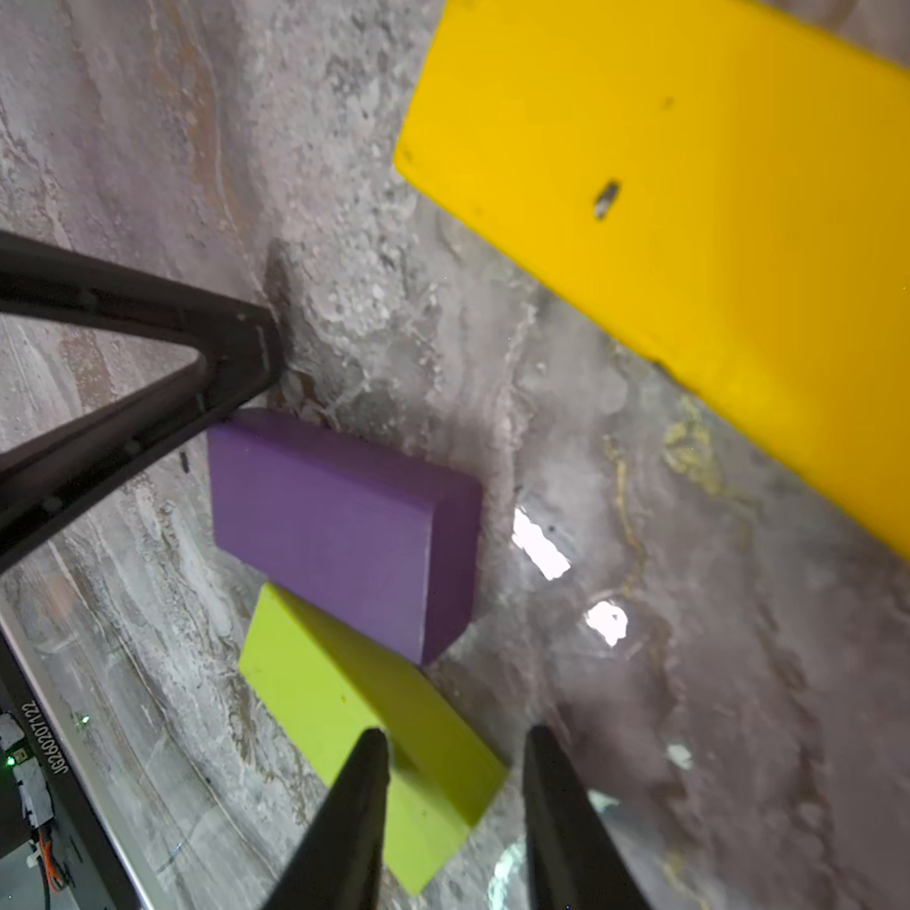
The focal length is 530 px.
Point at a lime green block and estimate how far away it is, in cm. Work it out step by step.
Position in the image: (326, 678)
Edges: (257, 607), (465, 839)
Size in pixels = √((465 - 257)² + (839 - 607)²) = 312 px
Actual size ≈ 6.0 cm
Distance = focal length · actual size / size in pixels = 530 · 6.0 / 312 = 10.2 cm
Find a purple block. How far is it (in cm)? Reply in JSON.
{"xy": [358, 522], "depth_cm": 8.9}
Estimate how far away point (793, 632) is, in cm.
6.9
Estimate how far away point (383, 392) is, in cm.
10.1
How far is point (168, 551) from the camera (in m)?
0.167
